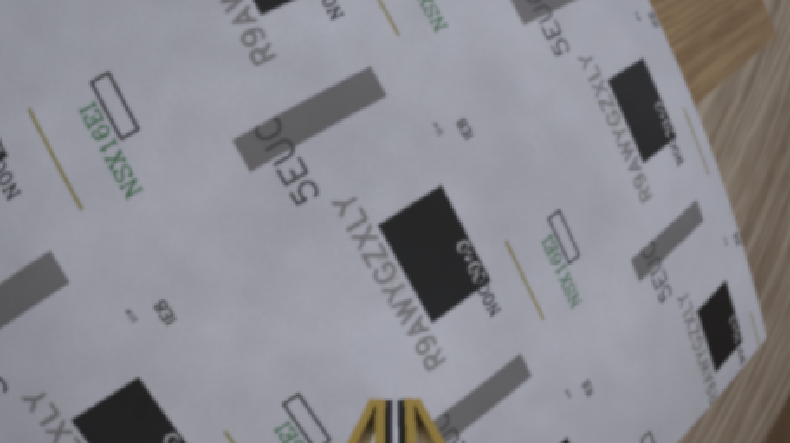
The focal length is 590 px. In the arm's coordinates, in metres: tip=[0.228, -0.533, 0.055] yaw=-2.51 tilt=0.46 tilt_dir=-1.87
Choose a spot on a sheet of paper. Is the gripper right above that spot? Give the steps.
Sheet of paper: pixel (227, 253)
Going straight down, the gripper lands at: (346, 369)
Offset right in the image ≈ -0.026 m
Offset up in the image ≈ 0.027 m
Image right, in the arm's axes = (cos(yaw), sin(yaw)) = (cos(-2.51), sin(-2.51)) = (-0.807, -0.590)
Image up, in the arm's axes = (-sin(yaw), cos(yaw)) = (0.590, -0.807)
Move = offset right × image right + offset up × image up = -0.026 × (-0.807, -0.590) + 0.027 × (0.590, -0.807) = (0.037, -0.006) m
New position = tip + move = (0.228, -0.533) + (0.037, -0.006) = (0.265, -0.539) m
Length of the move = √(0.037² + (-0.006)²) = 0.037 m
Lined up (within 0.02 m)? 0.037 ≥ 0.02, so no
